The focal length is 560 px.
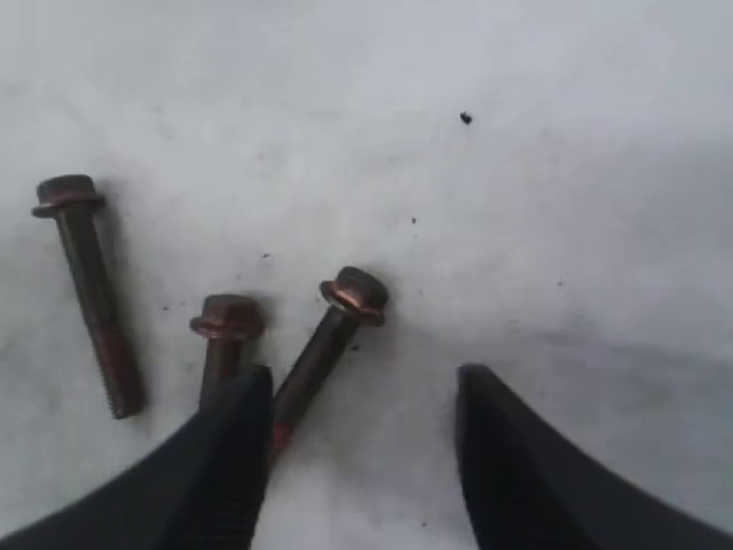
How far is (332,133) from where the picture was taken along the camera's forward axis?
0.170 metres

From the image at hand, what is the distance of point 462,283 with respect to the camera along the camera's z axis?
0.523ft

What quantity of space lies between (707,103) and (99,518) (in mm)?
164

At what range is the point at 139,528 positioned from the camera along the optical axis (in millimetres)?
62

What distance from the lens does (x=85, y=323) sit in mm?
172

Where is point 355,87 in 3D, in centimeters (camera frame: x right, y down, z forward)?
(-0.4, -4.9, 17.0)

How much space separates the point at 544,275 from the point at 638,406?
4.1 cm

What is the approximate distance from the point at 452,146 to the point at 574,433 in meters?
0.086

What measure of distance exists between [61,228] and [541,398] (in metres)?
0.150

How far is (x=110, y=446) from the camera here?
0.581 feet

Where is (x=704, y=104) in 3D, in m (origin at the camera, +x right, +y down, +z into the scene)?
(0.090, -0.039, 0.151)

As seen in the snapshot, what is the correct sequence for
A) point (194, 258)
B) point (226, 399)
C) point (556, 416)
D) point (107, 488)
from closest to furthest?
point (107, 488)
point (226, 399)
point (556, 416)
point (194, 258)

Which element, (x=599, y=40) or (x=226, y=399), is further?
(x=599, y=40)

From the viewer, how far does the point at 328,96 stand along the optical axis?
0.172 m

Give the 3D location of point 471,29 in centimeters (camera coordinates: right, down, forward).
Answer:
(3.0, -6.4, 16.5)

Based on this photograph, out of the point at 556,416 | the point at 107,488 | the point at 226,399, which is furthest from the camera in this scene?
the point at 556,416

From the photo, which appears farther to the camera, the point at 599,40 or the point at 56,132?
the point at 56,132

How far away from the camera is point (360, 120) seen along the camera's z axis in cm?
16.9

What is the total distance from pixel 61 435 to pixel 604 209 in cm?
17.9

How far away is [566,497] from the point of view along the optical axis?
71 mm

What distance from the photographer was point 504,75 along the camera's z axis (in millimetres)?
162

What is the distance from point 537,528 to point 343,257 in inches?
4.08

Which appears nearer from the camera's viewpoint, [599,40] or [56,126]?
[599,40]
